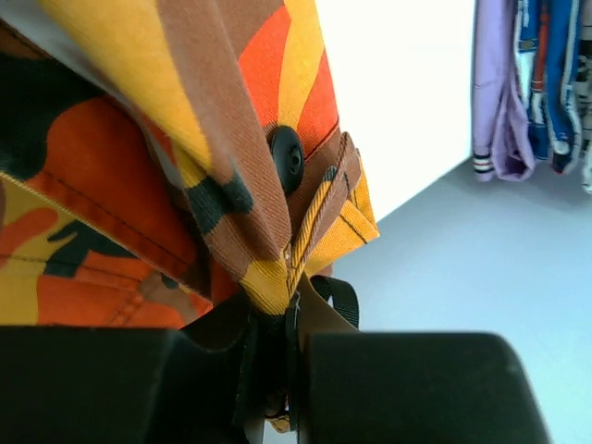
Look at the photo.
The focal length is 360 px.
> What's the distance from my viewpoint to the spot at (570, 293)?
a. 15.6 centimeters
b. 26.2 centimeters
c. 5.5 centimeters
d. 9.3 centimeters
b
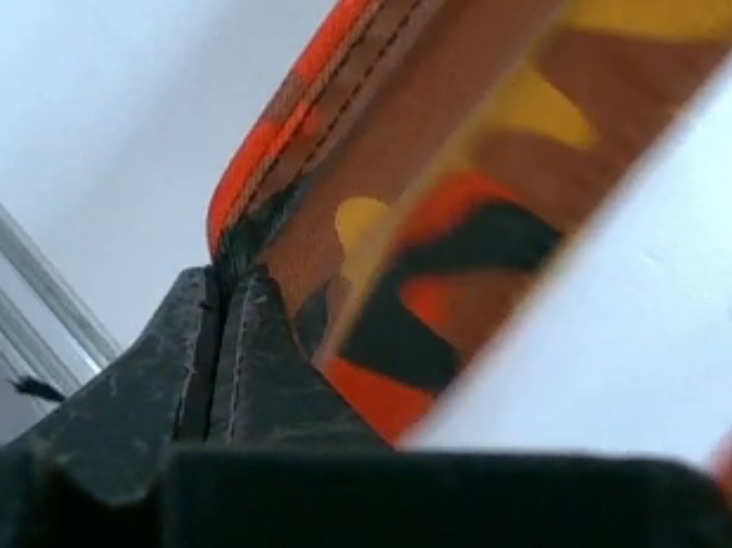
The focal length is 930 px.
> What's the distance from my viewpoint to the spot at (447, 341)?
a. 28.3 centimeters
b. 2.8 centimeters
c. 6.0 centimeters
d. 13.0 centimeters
a
